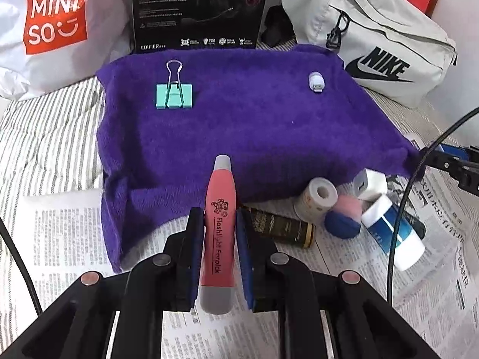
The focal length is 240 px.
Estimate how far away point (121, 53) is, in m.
0.321
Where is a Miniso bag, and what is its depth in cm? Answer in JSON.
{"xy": [50, 15], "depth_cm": 18.0}
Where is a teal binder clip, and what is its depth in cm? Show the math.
Location: (173, 91)
Endpoints: (156, 84), (191, 84)
Size in the image = 191 − 156 = 35 px
Actual size ≈ 4.0 cm
Depth = focal length × actual size / size in the image = 240 × 4.0 / 35 = 27.4 cm
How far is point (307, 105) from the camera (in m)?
0.294
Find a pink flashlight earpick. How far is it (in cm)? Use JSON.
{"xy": [218, 233], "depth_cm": 11.0}
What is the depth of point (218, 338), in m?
0.129
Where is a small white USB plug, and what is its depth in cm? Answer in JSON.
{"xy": [316, 80], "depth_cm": 30.6}
